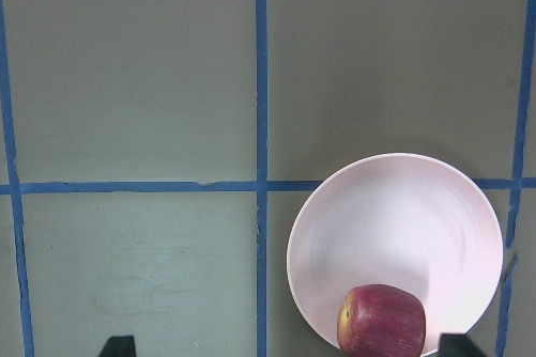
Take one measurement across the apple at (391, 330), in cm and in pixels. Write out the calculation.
Actual span ≈ 7.7 cm
Edges: (339, 313), (424, 341)
Span in the image = √((424 - 339)² + (341 - 313)²) = 89 px
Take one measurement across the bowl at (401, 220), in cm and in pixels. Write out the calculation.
Actual span ≈ 19.5 cm
Edges: (289, 242), (501, 262)
Span in the image = √((501 - 289)² + (262 - 242)²) = 213 px
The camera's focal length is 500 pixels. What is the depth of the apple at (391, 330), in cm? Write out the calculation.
Depth = focal length · actual span / span in the image = 500 · 7.7 / 89 = 43.3 cm
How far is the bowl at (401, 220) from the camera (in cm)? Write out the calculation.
Depth = focal length · actual span / span in the image = 500 · 19.5 / 213 = 45.8 cm
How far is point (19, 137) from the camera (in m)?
0.473
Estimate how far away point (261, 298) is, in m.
0.497
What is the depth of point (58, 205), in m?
0.484
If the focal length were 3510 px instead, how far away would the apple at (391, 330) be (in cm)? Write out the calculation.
Depth = focal length · actual span / span in the image = 3510 · 7.7 / 89 = 303.7 cm
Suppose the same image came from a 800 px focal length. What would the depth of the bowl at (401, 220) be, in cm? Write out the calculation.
Depth = focal length · actual span / span in the image = 800 · 19.5 / 213 = 73.2 cm
